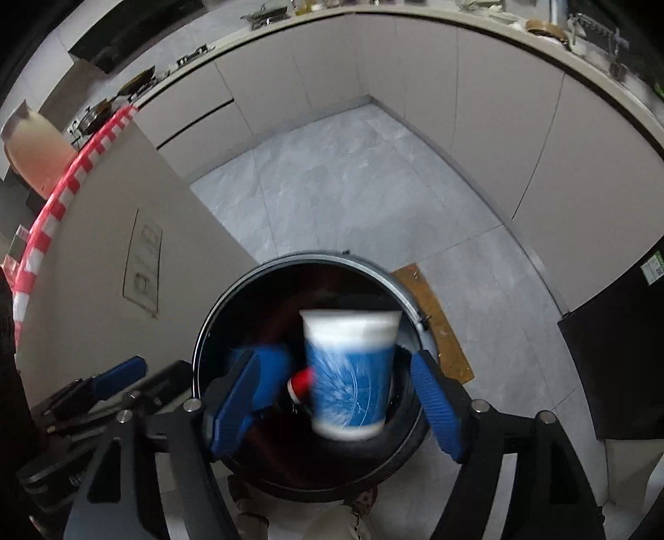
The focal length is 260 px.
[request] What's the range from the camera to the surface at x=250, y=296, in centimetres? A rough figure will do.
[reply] The surface at x=250, y=296 appears at a camera distance of 28 centimetres.
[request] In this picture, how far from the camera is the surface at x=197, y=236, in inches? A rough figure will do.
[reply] The camera sees the surface at x=197, y=236 at a depth of 22 inches.
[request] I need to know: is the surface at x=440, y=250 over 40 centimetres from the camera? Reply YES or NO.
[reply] YES.
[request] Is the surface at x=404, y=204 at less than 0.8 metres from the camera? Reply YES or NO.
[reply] NO.
